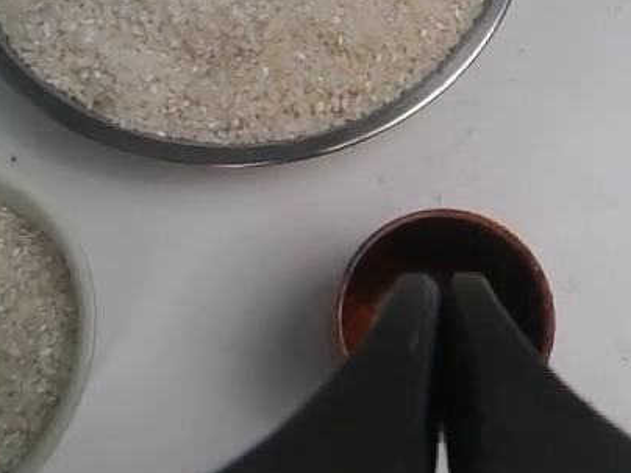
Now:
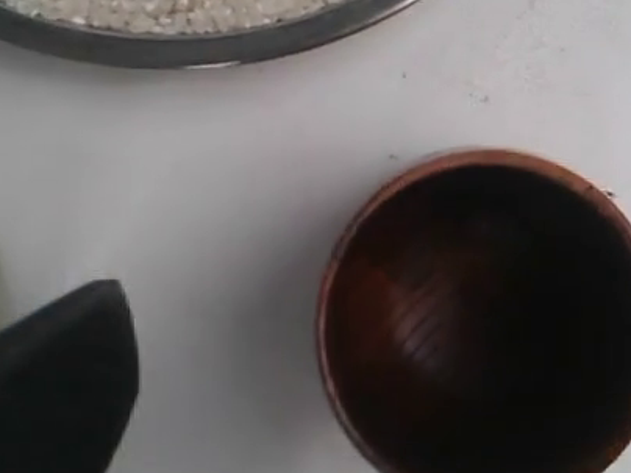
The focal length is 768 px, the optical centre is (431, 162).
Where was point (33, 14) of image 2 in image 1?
[130, 129]
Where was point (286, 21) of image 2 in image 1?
[305, 136]
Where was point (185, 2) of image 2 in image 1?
[236, 123]
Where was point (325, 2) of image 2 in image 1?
[331, 125]
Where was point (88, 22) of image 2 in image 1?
[168, 135]
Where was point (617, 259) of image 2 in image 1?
[526, 286]
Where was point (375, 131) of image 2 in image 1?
[358, 220]
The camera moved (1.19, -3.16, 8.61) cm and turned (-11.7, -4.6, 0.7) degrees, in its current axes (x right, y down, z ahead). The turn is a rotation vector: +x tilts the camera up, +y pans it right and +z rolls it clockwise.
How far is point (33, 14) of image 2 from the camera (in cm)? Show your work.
Same point in image 1: (130, 129)
Lens distortion: small
With the camera's turn undone = (130, 129) rotated by (11.7, 4.6, -0.7) degrees = (190, -25)
Shift in x = 190 - 33 = 157 px
Pixels from centre = 190 - 431 = -241 px
Depth = (focal length * move right - pixels from centre * move ahead) / shift = (768 * 1.19 - (-241) * 8.61) / 157 = (913.92 - (-2075.01)) / 157 = 2988.93 / 157 = 19.0 cm
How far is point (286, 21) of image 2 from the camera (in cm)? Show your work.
Same point in image 1: (305, 136)
Lens distortion: small
With the camera's turn undone = (305, 136) rotated by (11.7, 4.6, -0.7) degrees = (364, -22)
Shift in x = 364 - 286 = 78 px
Pixels from centre = 364 - 431 = -67 px
Depth = (focal length * move right - pixels from centre * move ahead) / shift = (768 * 1.19 - (-67) * 8.61) / 78 = (913.92 - (-576.87)) / 78 = 1490.79 / 78 = 19.1 cm
